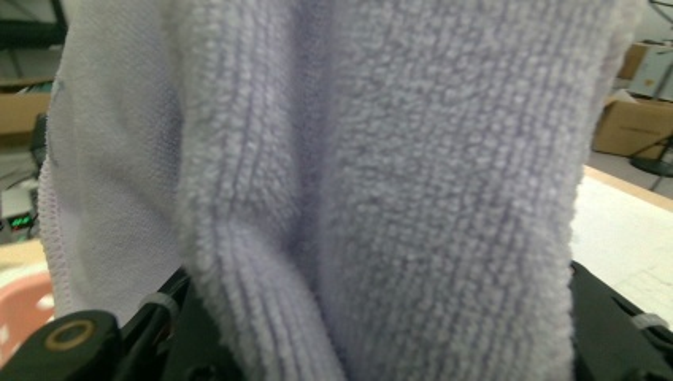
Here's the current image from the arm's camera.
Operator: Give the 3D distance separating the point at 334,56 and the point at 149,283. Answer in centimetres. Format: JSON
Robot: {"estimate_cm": 9.2}
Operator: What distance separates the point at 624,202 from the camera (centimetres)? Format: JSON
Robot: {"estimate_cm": 51.7}
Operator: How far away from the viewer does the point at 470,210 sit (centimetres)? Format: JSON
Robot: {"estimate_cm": 5.5}
